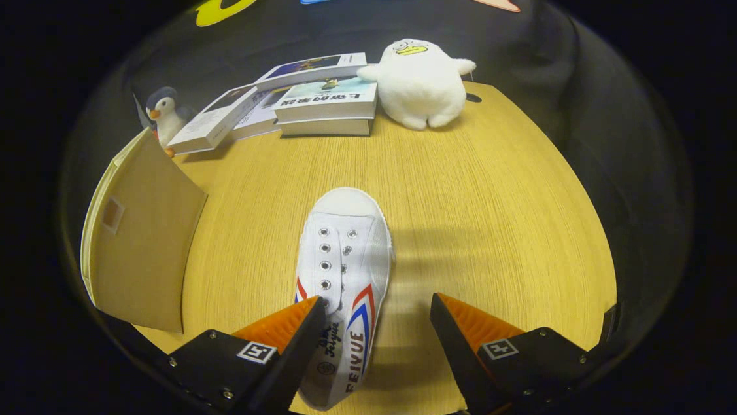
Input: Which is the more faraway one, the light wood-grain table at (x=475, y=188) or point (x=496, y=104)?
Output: point (x=496, y=104)
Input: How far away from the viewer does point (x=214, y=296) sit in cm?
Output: 20.2
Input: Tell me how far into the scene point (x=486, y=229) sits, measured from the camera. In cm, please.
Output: 22.7
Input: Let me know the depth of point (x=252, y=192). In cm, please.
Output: 29.4
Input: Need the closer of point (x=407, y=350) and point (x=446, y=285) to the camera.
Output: point (x=407, y=350)
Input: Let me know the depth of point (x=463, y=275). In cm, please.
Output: 19.9
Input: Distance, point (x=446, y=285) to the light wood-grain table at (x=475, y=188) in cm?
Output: 14.9
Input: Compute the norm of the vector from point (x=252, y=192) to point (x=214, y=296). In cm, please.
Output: 18.4
